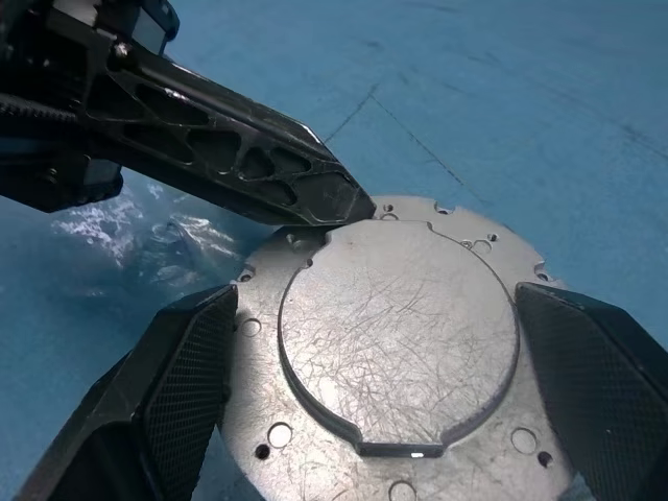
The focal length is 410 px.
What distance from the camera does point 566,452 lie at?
0.256 feet

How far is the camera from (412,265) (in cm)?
10.1

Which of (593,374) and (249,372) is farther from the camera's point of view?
(249,372)

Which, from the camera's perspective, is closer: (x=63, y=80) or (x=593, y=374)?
(x=593, y=374)

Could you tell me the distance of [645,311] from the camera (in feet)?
0.465

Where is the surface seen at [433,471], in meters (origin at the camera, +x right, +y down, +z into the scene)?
(0.019, 0.040, 0.075)

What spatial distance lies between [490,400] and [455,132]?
6.07 inches

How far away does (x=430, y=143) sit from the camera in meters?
0.198

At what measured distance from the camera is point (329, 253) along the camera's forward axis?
0.103 metres

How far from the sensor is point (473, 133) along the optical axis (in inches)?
7.93

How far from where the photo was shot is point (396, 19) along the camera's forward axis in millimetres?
271

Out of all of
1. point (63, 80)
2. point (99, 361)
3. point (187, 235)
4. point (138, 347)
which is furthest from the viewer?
point (187, 235)

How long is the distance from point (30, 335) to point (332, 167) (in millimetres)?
127

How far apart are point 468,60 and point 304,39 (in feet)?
0.339

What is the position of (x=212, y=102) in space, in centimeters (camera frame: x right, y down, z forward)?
(-2.7, -3.5, 9.4)

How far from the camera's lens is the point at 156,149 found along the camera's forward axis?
9.7cm

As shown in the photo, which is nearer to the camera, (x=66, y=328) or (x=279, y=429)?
(x=279, y=429)

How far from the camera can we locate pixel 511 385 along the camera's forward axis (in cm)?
8.6

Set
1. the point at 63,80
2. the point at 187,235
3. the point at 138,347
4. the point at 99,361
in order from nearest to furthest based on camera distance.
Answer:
1. the point at 138,347
2. the point at 63,80
3. the point at 99,361
4. the point at 187,235

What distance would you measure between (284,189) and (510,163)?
127 mm

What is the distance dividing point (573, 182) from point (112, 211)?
0.672 feet

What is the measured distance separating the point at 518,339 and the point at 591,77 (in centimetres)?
20.5

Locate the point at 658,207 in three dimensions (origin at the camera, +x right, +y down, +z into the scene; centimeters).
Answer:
(13.7, -1.9, 16.9)
